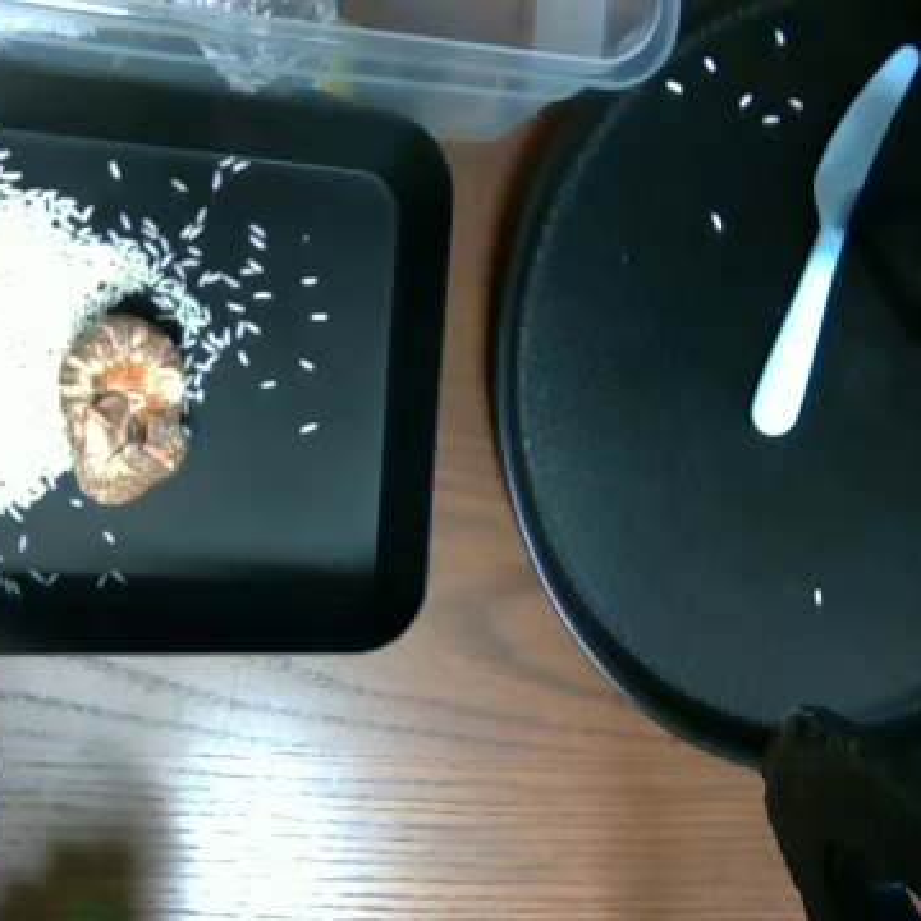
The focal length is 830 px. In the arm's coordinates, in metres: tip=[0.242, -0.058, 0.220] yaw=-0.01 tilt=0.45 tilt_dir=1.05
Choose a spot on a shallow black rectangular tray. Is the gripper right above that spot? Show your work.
Shallow black rectangular tray: at (275, 546)
Where the gripper would land: (240, 507)
Error right in the image ≈ 0.014 m
Error up in the image ≈ -0.015 m
Image right, in the arm's axes = (cos(yaw), sin(yaw)) = (cos(-0.01), sin(-0.01)) = (1.000, -0.010)
Image up, in the arm's axes = (-sin(yaw), cos(yaw)) = (0.010, 1.000)
Move = error right × image right + error up × image up = 0.014 × (1.000, -0.010) + (-0.015) × (0.010, 1.000) = (0.014, -0.015) m
Target = tip + move = (0.242, -0.058) + (0.014, -0.015) = (0.256, -0.073) m
Distance to move = √(0.014² + (-0.015)²) = 0.021 m
Lined up (within 0.02 m)? 0.021 ≥ 0.02, so no
